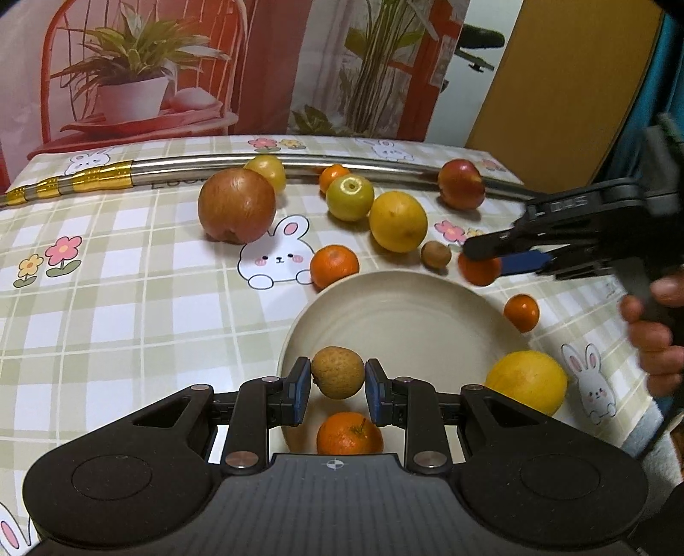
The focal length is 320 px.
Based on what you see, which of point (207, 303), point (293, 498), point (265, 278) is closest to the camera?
point (293, 498)

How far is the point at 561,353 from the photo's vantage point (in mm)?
259

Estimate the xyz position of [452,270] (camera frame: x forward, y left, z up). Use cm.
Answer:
(30.4, -11.6, 1.8)

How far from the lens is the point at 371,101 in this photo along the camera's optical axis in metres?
0.65

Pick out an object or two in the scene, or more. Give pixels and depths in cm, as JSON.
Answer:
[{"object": "small tan-brown fruit", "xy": [337, 371], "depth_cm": 14.4}, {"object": "metal rod", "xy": [205, 164], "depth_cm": 30.4}, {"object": "mandarin", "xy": [349, 433], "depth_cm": 14.6}, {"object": "red apple", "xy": [461, 183], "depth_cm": 35.3}, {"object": "small brown fruit", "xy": [435, 254], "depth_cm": 28.3}, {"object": "cream plate", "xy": [406, 324], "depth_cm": 23.4}]

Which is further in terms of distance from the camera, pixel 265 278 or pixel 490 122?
pixel 490 122

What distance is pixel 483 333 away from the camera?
238 millimetres

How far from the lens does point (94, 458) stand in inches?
1.88

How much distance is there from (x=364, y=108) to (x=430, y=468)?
0.76 m

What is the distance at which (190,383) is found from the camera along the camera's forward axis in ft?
0.58

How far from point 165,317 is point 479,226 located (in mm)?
369

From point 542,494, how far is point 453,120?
4.132 feet

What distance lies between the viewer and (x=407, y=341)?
0.23m

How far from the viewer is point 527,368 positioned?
0.565 feet

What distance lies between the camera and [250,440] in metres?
0.07

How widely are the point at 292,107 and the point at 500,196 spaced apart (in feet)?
1.50

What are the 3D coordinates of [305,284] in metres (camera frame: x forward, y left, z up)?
(0.251, 0.023, 0.003)

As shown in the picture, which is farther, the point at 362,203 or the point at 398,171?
the point at 398,171
